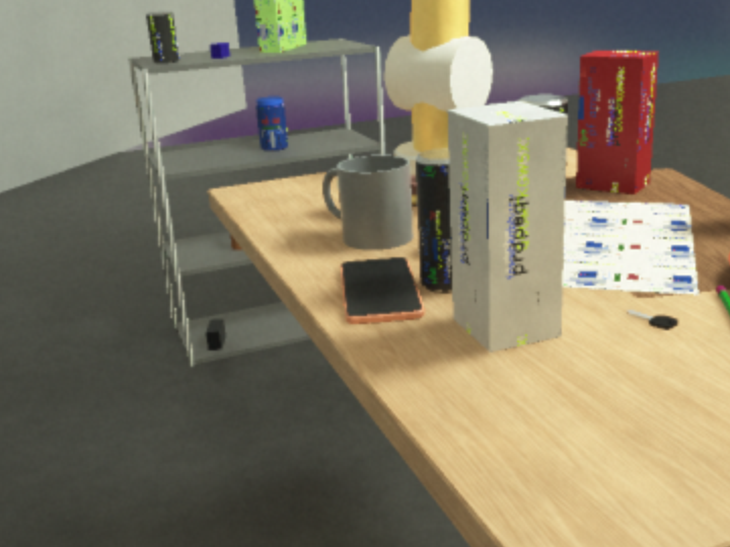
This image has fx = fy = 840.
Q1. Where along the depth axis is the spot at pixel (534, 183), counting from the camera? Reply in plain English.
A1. Maybe 65.2 cm.

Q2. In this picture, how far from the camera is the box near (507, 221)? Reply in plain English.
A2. Estimated at 65.6 cm.

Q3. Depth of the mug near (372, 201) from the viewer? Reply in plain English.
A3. 93.0 cm, roughly.

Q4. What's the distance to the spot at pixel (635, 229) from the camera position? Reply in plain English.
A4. The depth is 95.8 cm.

